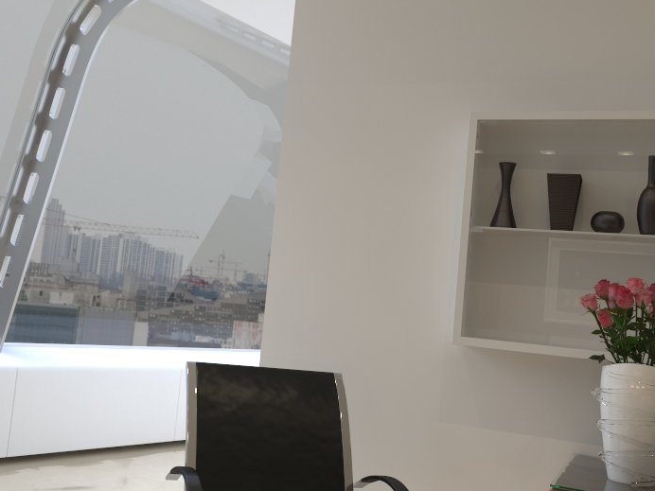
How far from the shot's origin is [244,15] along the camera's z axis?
499 cm

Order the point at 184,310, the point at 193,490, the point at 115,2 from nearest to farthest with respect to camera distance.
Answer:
the point at 193,490 → the point at 115,2 → the point at 184,310

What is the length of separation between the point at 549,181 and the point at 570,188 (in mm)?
81

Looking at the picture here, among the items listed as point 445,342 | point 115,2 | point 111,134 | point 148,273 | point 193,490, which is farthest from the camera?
point 148,273

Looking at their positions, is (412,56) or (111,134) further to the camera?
(111,134)

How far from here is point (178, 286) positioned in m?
7.06

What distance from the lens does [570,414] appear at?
10.8 ft

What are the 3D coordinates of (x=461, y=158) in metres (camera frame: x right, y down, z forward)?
(0.56, -0.36, 3.54)

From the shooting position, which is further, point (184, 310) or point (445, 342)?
point (184, 310)

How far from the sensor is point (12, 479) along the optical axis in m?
4.97

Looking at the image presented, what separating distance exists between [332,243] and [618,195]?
119 centimetres

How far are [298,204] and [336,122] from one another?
41 cm

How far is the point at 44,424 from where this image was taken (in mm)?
5541

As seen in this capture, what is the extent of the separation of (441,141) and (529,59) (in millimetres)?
483

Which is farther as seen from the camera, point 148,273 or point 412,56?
point 148,273

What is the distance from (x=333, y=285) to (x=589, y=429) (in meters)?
1.17

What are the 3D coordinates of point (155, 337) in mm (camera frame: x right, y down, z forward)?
(-1454, 777, 7044)

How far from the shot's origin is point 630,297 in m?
2.69

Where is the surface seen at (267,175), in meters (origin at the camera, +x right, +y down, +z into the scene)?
(-0.54, -0.63, 7.51)

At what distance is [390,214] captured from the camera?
11.9 ft

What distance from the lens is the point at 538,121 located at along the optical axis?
10.7 ft

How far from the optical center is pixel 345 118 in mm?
3744

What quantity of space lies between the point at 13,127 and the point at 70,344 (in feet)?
5.98
